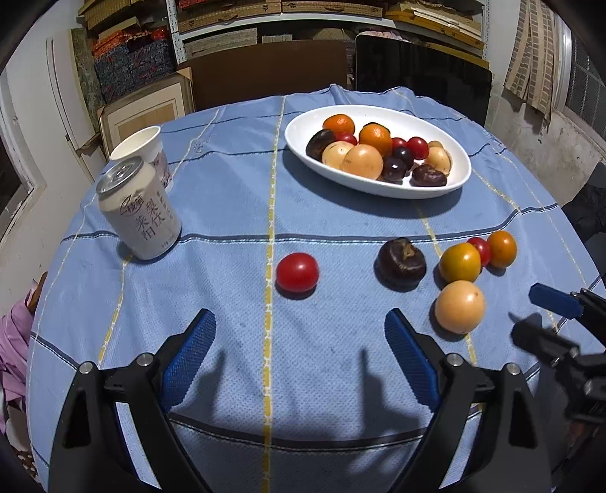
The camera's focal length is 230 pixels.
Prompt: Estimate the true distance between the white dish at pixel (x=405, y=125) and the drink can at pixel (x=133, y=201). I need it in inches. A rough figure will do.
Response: 16 inches

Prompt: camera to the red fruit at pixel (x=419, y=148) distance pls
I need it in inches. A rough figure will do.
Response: 9 inches

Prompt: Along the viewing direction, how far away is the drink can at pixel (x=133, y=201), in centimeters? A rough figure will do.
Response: 15 centimeters

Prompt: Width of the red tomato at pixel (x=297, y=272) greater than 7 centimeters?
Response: no

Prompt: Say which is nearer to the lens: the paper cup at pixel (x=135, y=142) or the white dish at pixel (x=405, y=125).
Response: the paper cup

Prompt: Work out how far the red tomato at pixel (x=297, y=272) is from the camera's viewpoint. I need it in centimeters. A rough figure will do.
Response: 16 centimeters

